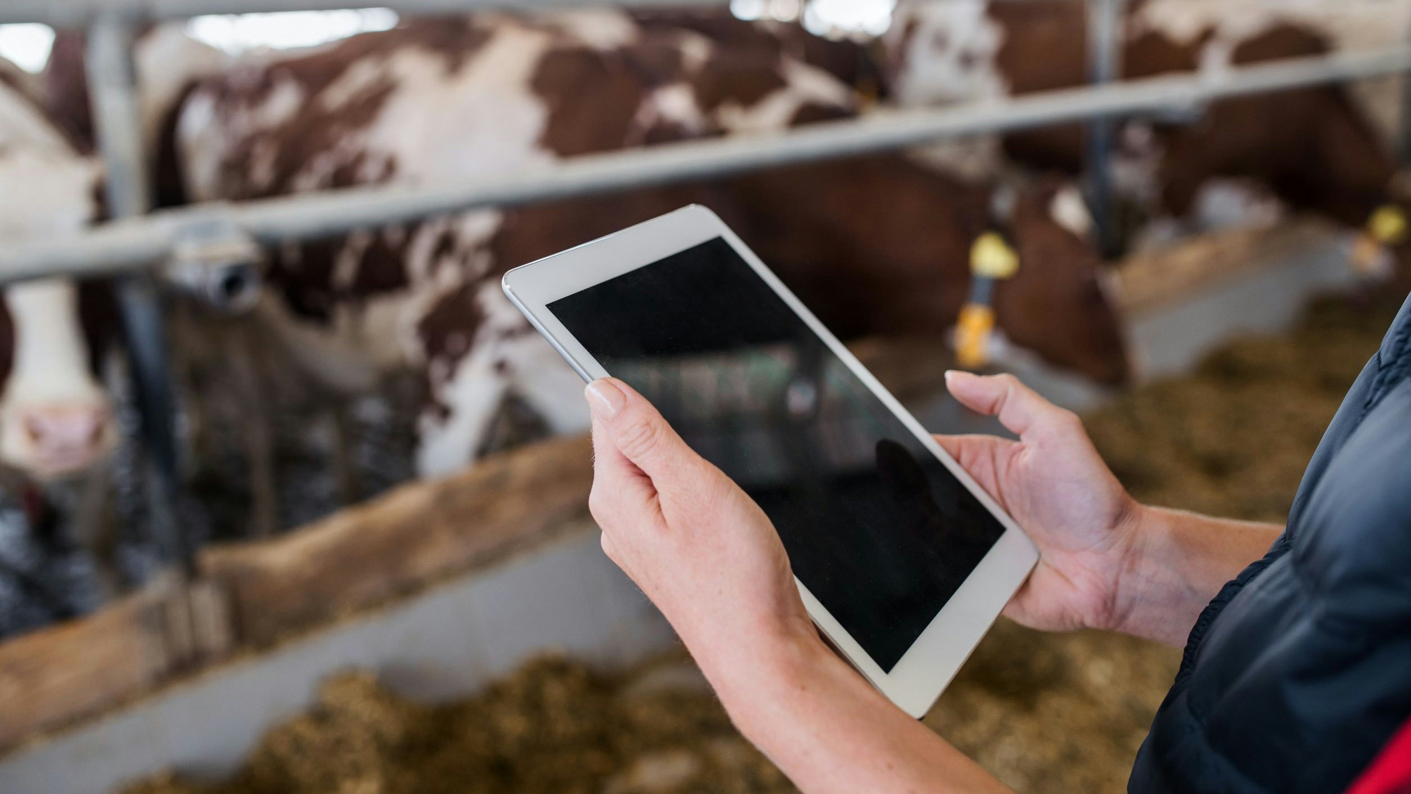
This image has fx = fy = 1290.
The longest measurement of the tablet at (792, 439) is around 22 cm.
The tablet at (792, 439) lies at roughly 52 cm from the camera.
